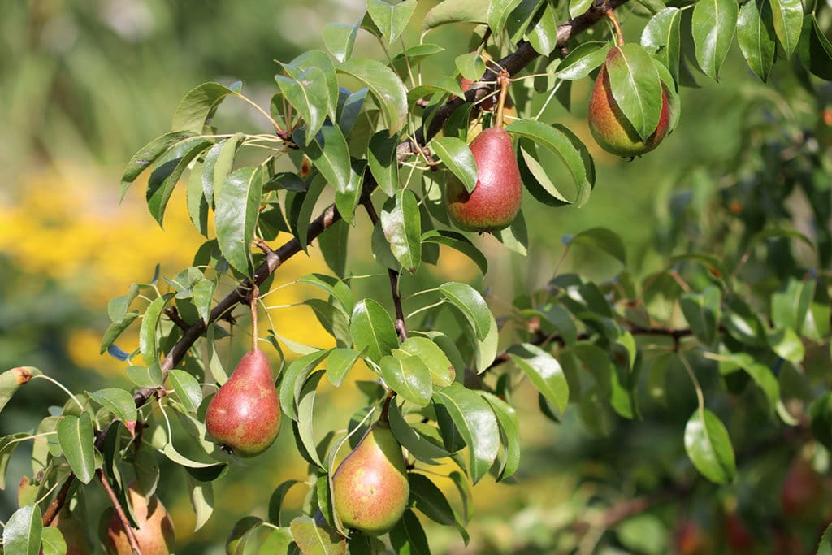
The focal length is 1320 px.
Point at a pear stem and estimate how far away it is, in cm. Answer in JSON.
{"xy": [253, 316], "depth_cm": 92.7}
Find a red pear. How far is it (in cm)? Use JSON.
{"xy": [245, 408], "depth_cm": 91.5}
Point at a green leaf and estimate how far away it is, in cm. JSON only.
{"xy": [239, 215], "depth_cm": 88.6}
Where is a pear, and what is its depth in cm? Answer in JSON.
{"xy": [372, 483], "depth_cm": 89.5}
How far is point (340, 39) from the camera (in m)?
0.98
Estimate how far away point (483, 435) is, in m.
0.87
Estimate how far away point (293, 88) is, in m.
0.85
